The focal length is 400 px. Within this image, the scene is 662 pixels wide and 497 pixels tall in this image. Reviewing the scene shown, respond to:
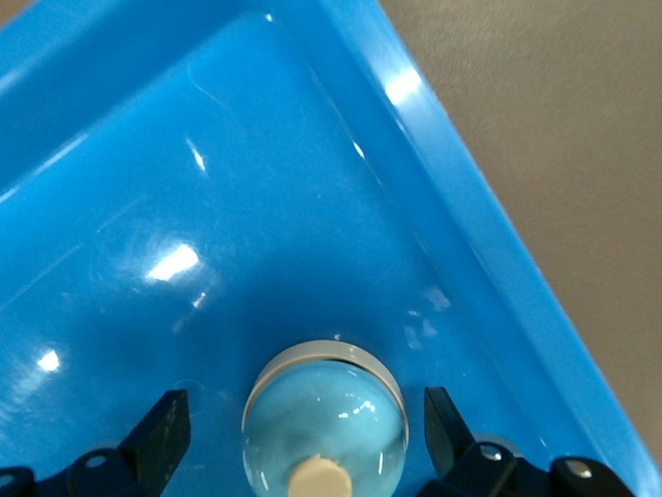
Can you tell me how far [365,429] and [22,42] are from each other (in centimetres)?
15.4

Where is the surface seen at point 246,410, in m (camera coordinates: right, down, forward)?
(-0.034, 0.063, 0.156)

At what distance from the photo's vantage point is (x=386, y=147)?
13.5 centimetres

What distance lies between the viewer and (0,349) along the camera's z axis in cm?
16.4

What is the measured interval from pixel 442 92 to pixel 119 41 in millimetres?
112

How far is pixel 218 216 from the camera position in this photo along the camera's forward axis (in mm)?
154

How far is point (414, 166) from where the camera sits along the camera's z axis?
0.126 meters

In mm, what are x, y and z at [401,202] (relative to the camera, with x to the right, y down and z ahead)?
(25, -18, 149)

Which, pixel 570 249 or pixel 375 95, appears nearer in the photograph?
pixel 375 95

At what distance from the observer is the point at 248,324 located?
0.160 meters

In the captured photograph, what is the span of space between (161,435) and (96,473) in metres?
0.027

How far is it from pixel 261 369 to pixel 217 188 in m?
0.074

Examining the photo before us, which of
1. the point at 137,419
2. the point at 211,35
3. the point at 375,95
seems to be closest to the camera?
the point at 375,95

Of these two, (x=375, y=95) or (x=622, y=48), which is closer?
(x=375, y=95)

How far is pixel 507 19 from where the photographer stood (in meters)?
0.145

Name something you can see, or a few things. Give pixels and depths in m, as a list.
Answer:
- light blue bell (327, 425): 0.125 m
- tray (465, 208): 0.122 m

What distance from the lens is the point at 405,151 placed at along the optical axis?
0.410 ft

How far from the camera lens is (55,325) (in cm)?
16.3
